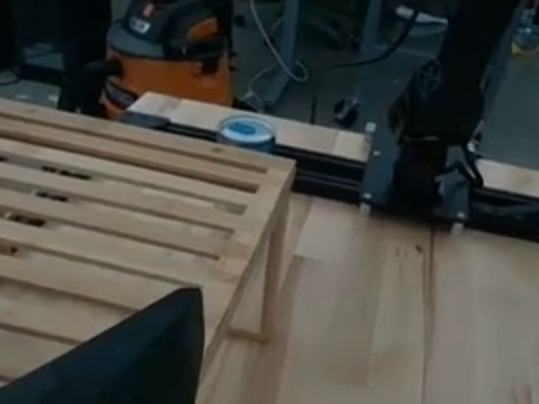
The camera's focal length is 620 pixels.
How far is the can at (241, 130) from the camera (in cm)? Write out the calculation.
Real size ≈ 4.9 cm
Opposite edges: (220, 125), (273, 138)
Size in the image = sqrt((273 - 220)^2 + (138 - 125)^2) = 55 px
Distance from the camera = focal length * real size / size in the image = 620 * 4.9 / 55 = 55.2 cm
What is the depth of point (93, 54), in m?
2.702
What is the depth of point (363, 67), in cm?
336.4
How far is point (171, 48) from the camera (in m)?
2.133
